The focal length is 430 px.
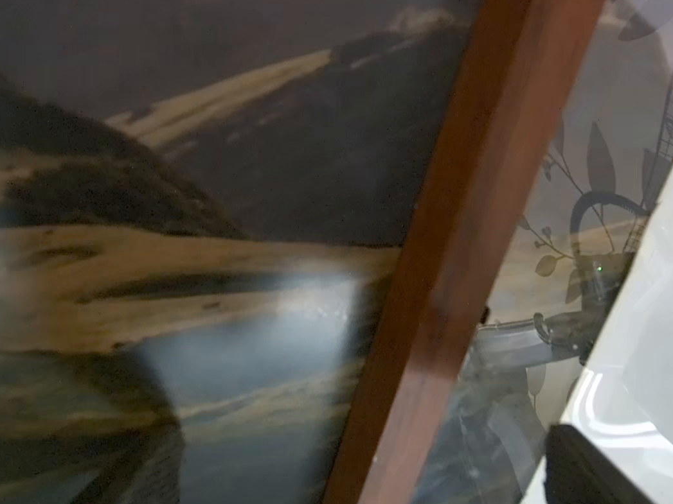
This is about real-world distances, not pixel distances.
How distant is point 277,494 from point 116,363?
0.058 metres

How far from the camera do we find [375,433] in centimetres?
11.2

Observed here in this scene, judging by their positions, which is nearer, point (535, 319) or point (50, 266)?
point (50, 266)

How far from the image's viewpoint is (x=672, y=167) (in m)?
0.114

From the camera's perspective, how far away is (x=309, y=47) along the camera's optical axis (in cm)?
7.4

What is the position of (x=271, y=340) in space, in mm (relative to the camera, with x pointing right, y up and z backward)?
(-14, -18, -100)

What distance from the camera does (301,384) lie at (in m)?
0.109

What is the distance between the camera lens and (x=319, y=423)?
0.382ft

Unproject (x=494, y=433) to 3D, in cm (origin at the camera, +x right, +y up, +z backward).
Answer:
(5.2, -5.4, -14.2)

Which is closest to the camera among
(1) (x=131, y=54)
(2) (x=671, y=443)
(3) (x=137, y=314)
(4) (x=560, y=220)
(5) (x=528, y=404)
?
(1) (x=131, y=54)

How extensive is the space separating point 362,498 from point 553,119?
99 millimetres

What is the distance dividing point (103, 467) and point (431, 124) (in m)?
0.100

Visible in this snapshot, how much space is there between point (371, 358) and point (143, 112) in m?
0.073

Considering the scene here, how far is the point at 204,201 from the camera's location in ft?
0.269

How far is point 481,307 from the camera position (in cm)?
10.2

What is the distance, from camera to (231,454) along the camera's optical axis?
0.368ft

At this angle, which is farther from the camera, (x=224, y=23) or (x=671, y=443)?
(x=671, y=443)

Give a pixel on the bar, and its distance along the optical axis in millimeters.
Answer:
[483,153], 83 millimeters
